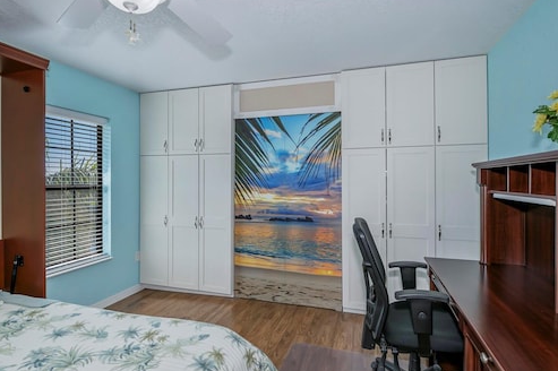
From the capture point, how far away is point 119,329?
1.51 metres

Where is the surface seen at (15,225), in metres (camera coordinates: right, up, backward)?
(-2.08, -0.32, -2.28)

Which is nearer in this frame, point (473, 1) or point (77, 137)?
point (473, 1)

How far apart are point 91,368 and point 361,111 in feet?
9.70

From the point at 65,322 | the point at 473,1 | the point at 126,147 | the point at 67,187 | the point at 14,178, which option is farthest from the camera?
the point at 126,147

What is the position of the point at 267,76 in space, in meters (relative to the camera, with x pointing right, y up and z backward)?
(-0.13, 1.22, -3.29)

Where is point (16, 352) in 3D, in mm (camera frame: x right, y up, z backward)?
(-1189, -758, -1295)

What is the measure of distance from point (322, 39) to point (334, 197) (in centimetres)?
157

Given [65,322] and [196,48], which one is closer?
[65,322]

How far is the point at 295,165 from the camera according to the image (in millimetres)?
3341

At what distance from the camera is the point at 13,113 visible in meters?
2.31

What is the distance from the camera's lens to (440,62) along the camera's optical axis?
113 inches

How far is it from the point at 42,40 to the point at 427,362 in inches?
160

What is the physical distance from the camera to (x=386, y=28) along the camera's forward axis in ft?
7.44

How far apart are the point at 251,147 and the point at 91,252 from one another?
2.17 m

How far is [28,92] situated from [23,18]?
1.69 feet

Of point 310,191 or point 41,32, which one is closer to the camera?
point 41,32

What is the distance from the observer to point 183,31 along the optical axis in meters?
2.27

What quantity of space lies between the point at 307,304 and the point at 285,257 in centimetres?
58

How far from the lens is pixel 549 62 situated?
1777 mm

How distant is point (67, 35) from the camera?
91.4 inches

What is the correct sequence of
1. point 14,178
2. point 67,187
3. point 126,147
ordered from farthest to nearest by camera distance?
point 126,147 > point 67,187 > point 14,178

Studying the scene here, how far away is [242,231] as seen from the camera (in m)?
3.55
